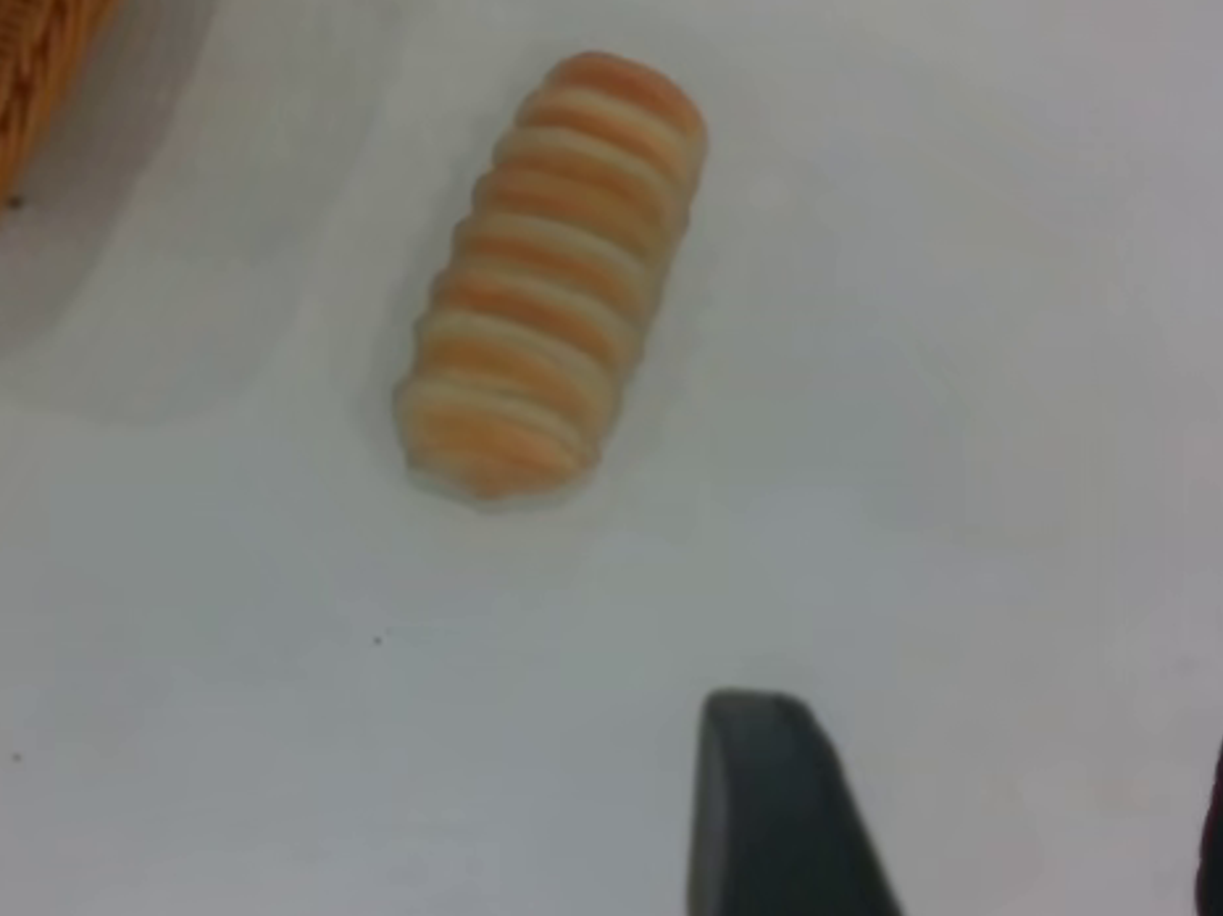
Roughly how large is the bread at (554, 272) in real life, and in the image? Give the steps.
Actual size ~ 14.1 cm
Edges: (469, 493), (635, 63)
Size in pixels = sqrt((635 - 469)**2 + (493 - 63)**2) = 461 px
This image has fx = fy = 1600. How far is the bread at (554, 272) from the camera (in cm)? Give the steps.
Depth = focal length * actual size / size in pixels = 1600 * 14.1 / 461 = 48.9 cm
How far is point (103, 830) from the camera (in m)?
0.430
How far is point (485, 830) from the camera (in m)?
0.435
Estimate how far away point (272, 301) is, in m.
0.491
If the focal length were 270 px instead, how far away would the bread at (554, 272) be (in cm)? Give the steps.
Depth = focal length * actual size / size in pixels = 270 * 14.1 / 461 = 8.3 cm
